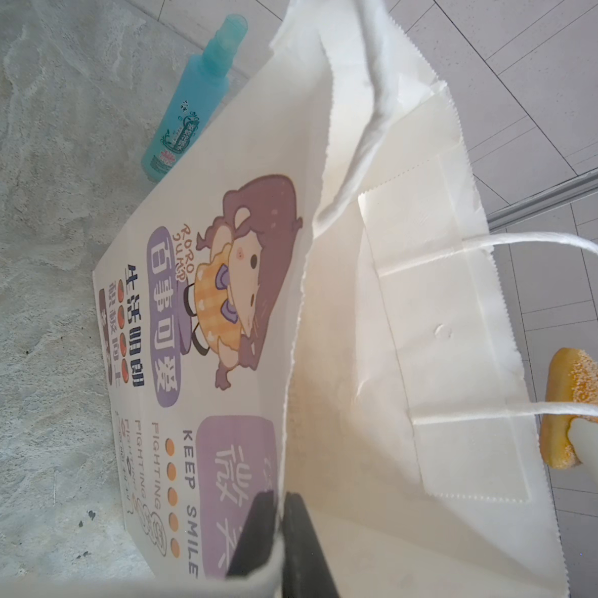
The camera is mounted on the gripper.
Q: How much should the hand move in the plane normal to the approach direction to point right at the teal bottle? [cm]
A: Depth aside, aligning with the teal bottle needs a move of 5.1 centimetres left and 11.5 centimetres up.
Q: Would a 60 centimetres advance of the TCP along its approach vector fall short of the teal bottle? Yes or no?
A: No.
